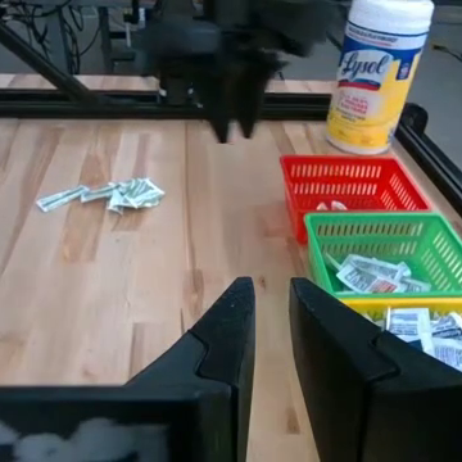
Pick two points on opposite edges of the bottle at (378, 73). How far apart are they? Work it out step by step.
True span ≈ 10.1 cm
Edges: (339, 63), (410, 82)
Apparent span = √((410 - 339)² + (82 - 63)²) = 73 px
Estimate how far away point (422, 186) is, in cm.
59.5
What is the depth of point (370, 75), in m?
0.569
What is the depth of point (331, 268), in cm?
43.7
